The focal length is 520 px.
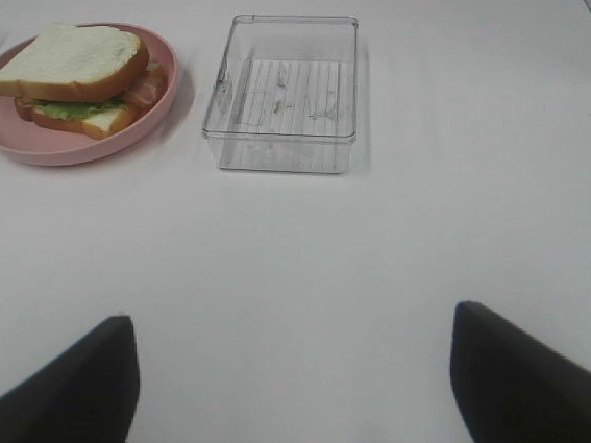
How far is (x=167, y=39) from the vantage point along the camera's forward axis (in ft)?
1.987

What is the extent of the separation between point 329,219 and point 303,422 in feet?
0.541

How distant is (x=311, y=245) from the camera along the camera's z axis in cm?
42.0

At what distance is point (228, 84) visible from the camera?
0.520 meters

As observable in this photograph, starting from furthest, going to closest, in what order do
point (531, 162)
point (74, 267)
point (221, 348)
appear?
point (531, 162)
point (74, 267)
point (221, 348)

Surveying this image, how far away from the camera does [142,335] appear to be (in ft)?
1.234

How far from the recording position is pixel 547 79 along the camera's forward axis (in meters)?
0.541

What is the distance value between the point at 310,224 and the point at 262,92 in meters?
0.181

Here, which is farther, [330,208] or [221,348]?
[330,208]

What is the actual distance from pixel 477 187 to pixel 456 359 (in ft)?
1.188

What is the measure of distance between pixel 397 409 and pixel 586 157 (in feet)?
0.962

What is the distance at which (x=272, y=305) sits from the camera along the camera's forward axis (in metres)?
0.388

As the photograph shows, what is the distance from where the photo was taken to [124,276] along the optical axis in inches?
15.99

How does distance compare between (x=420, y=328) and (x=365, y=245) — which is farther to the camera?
(x=365, y=245)

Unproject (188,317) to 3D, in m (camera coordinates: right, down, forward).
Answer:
(-0.079, 0.070, 0.383)

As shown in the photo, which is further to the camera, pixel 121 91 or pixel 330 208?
pixel 121 91

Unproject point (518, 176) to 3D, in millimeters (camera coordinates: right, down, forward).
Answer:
(194, -39, 460)

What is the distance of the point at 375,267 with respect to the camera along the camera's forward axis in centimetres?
40.6

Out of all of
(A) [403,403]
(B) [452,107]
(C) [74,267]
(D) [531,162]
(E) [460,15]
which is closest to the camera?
(A) [403,403]

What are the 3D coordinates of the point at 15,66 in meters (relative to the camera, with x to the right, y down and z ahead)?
(-0.264, -0.146, 0.489)

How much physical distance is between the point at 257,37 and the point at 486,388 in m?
0.516

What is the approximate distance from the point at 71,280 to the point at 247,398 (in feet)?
0.555

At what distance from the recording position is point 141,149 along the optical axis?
49.3 centimetres
